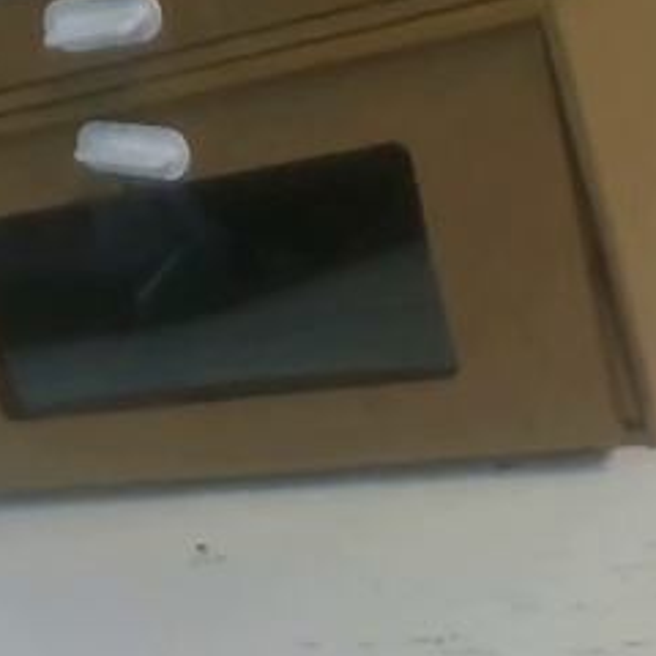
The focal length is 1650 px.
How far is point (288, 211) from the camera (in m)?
0.512
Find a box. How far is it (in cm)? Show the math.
Position in the image: (427, 239)
Edge pixels: (316, 46), (456, 457)
Span in pixels = √((456 - 316)² + (457 - 46)²) = 434 px
Physical span ≈ 13.8 cm
Distance = focal length · physical span / span in pixels = 1650 · 13.8 / 434 = 52.5 cm
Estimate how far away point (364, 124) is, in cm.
48.0
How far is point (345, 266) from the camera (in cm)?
51.4
